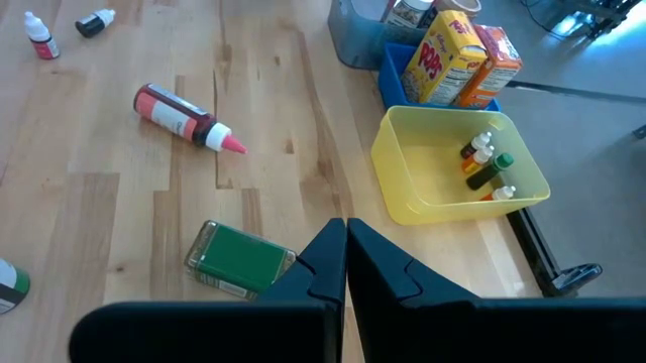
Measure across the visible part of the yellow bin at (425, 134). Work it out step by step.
Actual size ~ 18.9 cm
Edge pixels: (376, 168), (529, 153)
Size in pixels = sqrt((529 - 376)**2 + (168 - 153)**2) = 154 px
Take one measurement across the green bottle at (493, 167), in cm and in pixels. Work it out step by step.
Actual size ~ 6.4 cm
Edge pixels: (469, 186), (511, 155)
Size in pixels = sqrt((511 - 469)**2 + (186 - 155)**2) = 52 px
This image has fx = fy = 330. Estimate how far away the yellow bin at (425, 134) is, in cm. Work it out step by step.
Distance = focal length * actual size / size in pixels = 330 * 18.9 / 154 = 40.5 cm
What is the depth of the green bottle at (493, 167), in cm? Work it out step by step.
Distance = focal length * actual size / size in pixels = 330 * 6.4 / 52 = 40.6 cm
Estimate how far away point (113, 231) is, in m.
0.285
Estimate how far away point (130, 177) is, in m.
0.313
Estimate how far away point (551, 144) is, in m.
1.691
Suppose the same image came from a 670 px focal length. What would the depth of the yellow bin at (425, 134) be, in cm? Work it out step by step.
Distance = focal length * actual size / size in pixels = 670 * 18.9 / 154 = 82.2 cm
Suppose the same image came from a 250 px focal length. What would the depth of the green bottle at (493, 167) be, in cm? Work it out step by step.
Distance = focal length * actual size / size in pixels = 250 * 6.4 / 52 = 30.8 cm
